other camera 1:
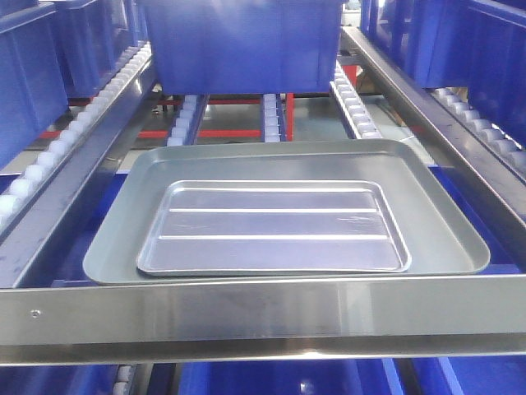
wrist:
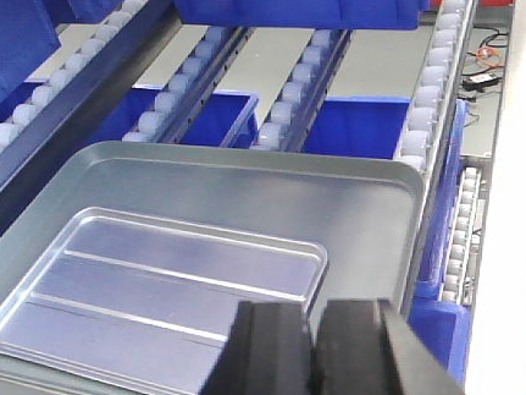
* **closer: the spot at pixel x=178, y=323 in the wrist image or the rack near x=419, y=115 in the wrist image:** The spot at pixel x=178, y=323 in the wrist image
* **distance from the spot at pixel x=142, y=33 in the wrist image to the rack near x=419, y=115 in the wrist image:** 356 millimeters
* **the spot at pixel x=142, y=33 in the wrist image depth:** 737 millimeters
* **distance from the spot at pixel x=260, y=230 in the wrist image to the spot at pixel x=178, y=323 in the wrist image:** 103 millimeters
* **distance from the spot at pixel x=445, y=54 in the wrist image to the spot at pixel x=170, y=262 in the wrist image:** 382 millimeters
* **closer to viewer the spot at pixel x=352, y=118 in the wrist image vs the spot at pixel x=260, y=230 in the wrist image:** The spot at pixel x=260, y=230 in the wrist image
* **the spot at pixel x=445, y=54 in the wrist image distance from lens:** 647 millimeters
